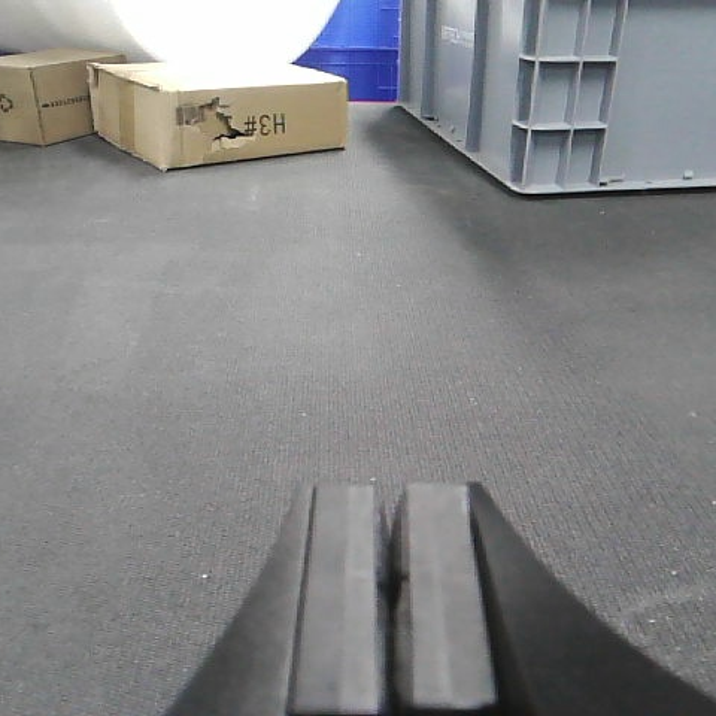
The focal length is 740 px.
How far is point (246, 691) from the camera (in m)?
0.067
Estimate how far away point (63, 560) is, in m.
0.293
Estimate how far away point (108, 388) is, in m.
0.414
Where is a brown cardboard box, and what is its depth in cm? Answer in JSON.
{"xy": [170, 115], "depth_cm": 80.4}
